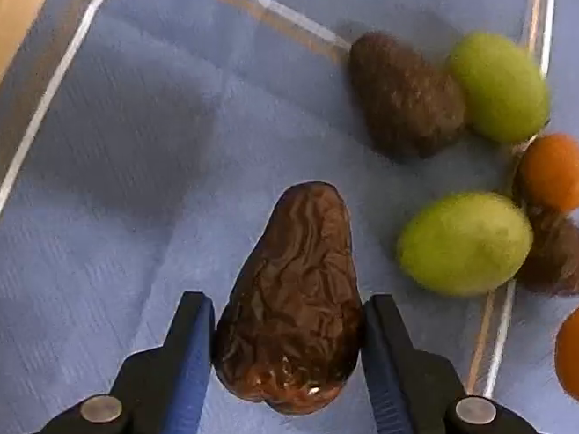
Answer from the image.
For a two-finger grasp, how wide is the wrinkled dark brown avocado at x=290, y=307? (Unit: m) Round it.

Roughly 0.03 m.

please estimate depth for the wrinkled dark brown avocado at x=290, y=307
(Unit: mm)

Roughly 113 mm from the viewpoint.

